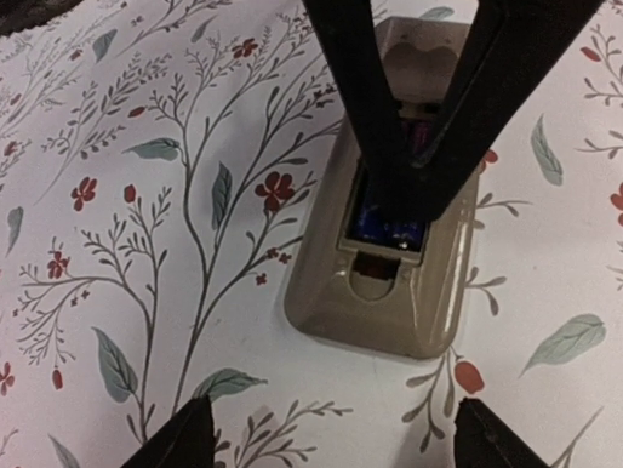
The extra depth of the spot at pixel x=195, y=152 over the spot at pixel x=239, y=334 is 3.7 centimetres.
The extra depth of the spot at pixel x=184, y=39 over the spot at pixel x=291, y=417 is 9.0 centimetres.
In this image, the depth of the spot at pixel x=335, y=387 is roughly 11.7 centimetres.
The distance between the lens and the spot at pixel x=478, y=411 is 8.3 centimetres.
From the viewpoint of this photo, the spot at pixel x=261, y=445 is 11.4 centimetres away.
